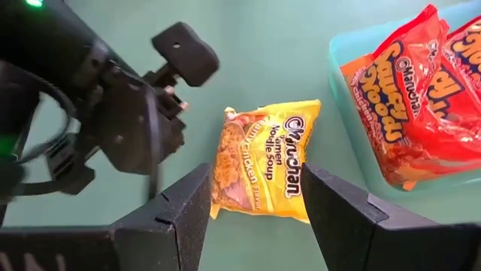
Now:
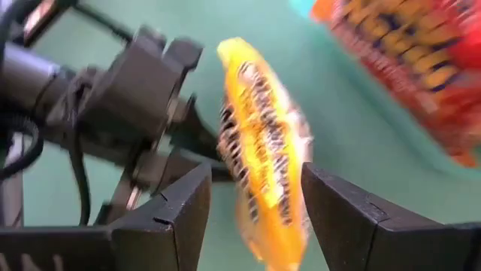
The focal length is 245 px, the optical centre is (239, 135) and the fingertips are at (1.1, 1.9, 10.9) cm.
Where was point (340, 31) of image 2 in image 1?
[354, 90]
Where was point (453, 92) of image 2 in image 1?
[397, 146]
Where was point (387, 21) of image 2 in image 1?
[380, 97]
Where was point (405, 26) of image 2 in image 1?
[387, 104]
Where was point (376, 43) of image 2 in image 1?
[370, 105]
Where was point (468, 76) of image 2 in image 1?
[405, 141]
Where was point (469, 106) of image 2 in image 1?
[401, 155]
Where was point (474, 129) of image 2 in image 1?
[399, 170]
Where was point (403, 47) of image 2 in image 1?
[383, 114]
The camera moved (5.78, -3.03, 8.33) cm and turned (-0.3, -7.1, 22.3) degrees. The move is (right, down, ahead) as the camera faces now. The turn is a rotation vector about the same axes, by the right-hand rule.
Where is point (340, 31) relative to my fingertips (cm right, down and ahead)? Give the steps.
Match in image 1: (354, 90)
Lens distortion: small, but the parallax is too slight for a reliable depth
Depth ≈ 15.4 cm
Right of the camera = (x - centre x) * depth / focal length = (340 - 239) * 15.4 / 245 = 6.3 cm
Down from the camera = (y - centre y) * depth / focal length = (31 - 135) * 15.4 / 245 = -6.5 cm
From the fingertips = (right, down, depth) - fingertips = (6.3, -6.5, 15.4) - (1.1, 1.9, 10.9) = (5.2, -8.4, 4.5) cm
Between the fingers? no
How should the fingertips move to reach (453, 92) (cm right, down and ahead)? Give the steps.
Match in image 1: (397, 146)
Lens distortion: small, but the parallax is too slight for a reliable depth
Depth ≈ 11.4 cm
Right of the camera = (x - centre x) * depth / focal length = (453 - 239) * 11.4 / 245 = 10.0 cm
Down from the camera = (y - centre y) * depth / focal length = (92 - 135) * 11.4 / 245 = -2.0 cm
From the fingertips = (right, down, depth) - fingertips = (10.0, -2.0, 11.4) - (1.1, 1.9, 10.9) = (8.9, -3.9, 0.5) cm
Between the fingers? no
